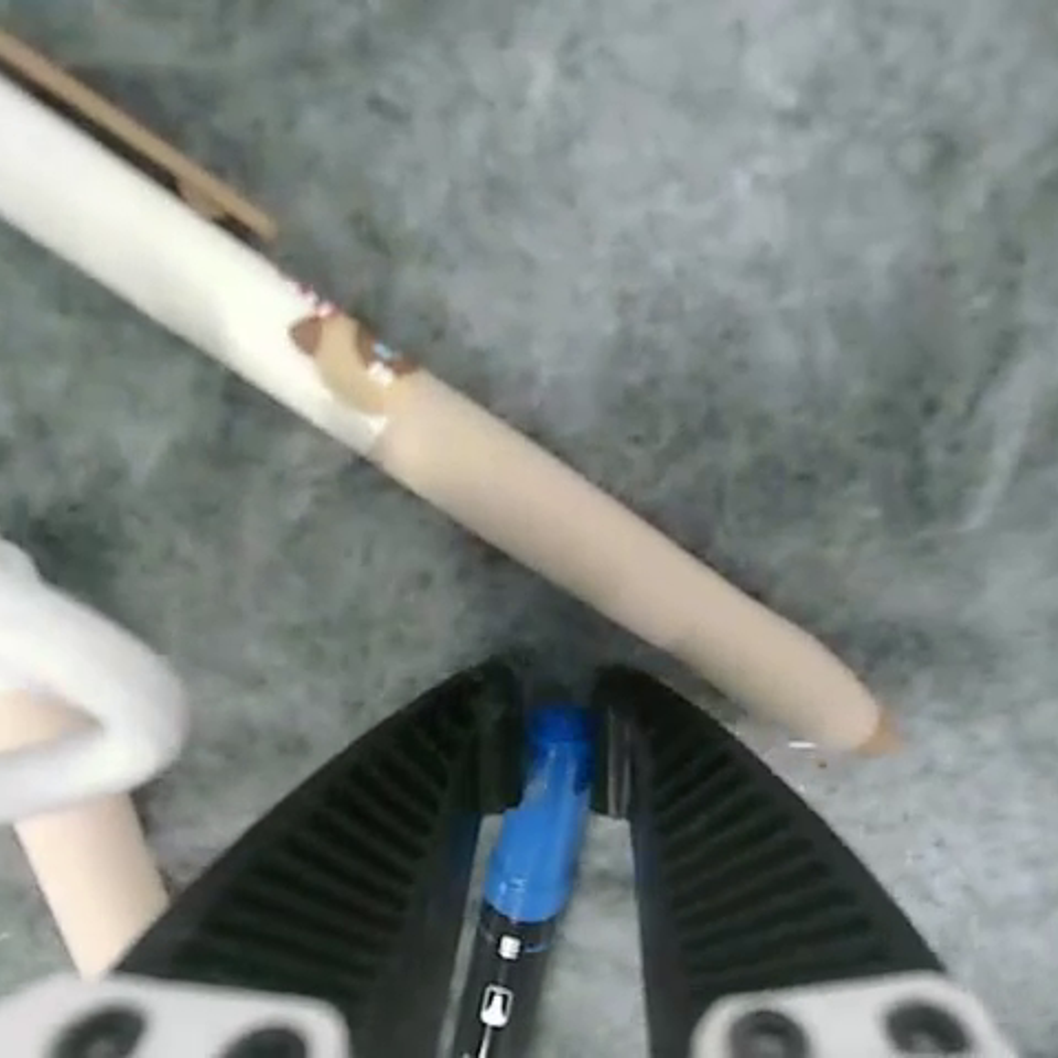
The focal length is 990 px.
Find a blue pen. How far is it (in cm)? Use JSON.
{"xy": [530, 880], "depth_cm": 11.6}
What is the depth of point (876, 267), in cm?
9.8
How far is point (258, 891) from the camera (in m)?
0.09
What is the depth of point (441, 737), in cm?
10.4
